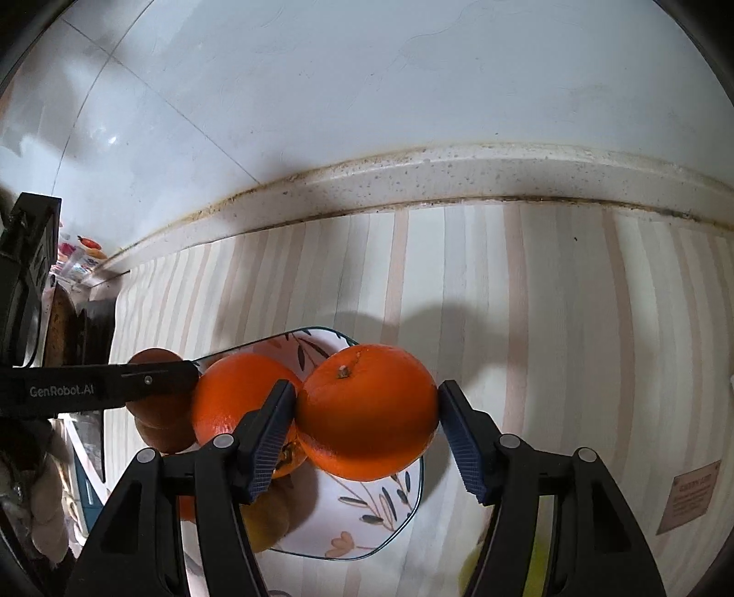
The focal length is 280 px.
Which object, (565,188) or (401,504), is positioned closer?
(401,504)

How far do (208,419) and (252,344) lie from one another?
0.254 ft

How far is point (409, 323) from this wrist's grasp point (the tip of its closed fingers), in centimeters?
7.1

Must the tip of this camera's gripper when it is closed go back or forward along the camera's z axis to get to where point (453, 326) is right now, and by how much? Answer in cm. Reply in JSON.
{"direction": "forward", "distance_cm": 4.6}

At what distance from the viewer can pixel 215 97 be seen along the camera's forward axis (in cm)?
12.6

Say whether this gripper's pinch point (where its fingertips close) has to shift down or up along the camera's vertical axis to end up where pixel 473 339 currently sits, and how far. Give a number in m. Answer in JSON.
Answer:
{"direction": "up", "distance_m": 0.020}

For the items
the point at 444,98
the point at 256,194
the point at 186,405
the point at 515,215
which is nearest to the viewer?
the point at 444,98

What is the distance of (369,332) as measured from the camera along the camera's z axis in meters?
0.20

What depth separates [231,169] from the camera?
0.662 feet

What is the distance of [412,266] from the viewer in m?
0.20

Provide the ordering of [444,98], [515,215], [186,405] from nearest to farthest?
1. [444,98]
2. [186,405]
3. [515,215]

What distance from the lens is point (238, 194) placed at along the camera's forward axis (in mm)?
238

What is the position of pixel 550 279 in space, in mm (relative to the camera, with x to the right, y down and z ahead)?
(122, -22, 157)

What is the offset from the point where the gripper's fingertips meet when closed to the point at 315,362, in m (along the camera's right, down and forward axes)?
(-0.035, -0.002, 0.061)

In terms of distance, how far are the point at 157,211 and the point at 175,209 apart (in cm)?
3.3

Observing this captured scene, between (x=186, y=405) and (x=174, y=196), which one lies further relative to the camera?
(x=174, y=196)

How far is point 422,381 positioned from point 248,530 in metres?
0.14

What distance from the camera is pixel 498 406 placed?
15.0cm

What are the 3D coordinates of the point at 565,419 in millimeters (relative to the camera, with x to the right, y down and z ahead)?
(121, 65, 130)

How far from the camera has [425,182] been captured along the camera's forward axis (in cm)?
18.8

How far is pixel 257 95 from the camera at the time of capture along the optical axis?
0.424ft

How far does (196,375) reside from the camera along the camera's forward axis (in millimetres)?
152

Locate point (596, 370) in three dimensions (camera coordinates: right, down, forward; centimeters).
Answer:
(14.4, 3.6, 13.0)

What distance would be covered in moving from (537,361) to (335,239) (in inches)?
7.07

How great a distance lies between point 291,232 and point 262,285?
5.7 centimetres

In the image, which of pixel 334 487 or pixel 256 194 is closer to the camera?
pixel 334 487

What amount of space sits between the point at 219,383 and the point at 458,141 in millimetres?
209
